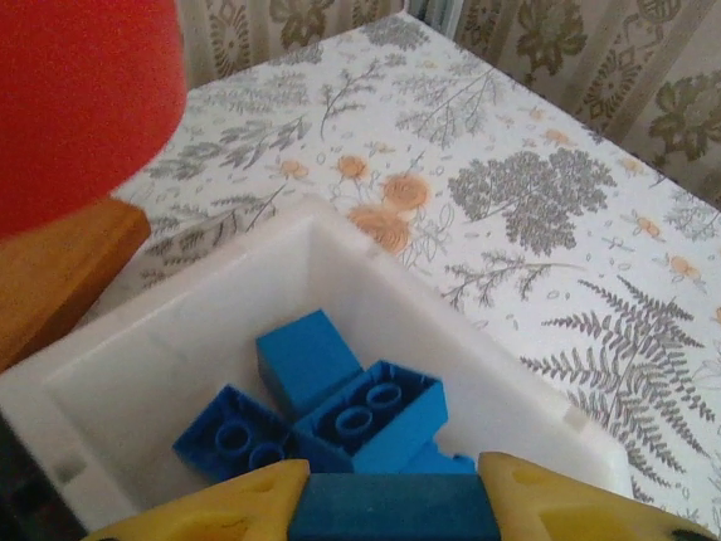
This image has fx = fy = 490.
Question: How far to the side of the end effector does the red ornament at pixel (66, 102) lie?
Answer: 4 cm left

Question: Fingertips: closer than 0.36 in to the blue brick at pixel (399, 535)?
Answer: no

